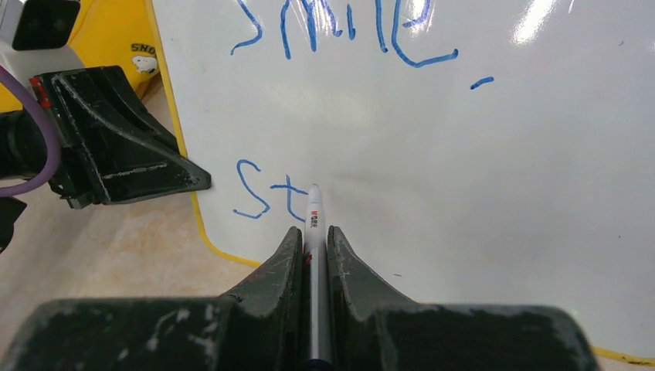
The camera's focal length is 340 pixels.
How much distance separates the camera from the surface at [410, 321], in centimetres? 3.3 centimetres
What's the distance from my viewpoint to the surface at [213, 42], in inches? 8.3 inches
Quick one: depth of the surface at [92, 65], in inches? 16.6 inches
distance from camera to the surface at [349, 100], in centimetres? 20.0 centimetres
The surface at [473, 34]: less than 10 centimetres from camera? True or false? false
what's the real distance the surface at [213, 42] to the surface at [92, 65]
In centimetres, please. 31.8 centimetres
